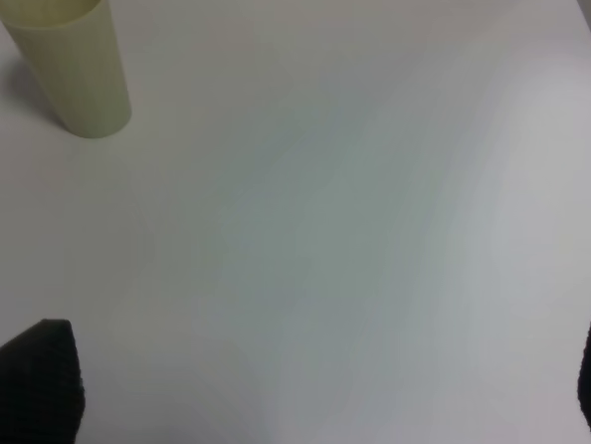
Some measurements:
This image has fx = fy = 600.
Q1. Measure the sideways offset of the tall pale yellow-green cup near 67,71 from the jaws. A rough figure will do. Say it as you would aloud.
A1. Left by six inches

Q2. how far in front of the tool tip is the tall pale yellow-green cup near 67,71, along the approach
A rough figure will do. Say it as you would aloud.
A2. Twelve inches

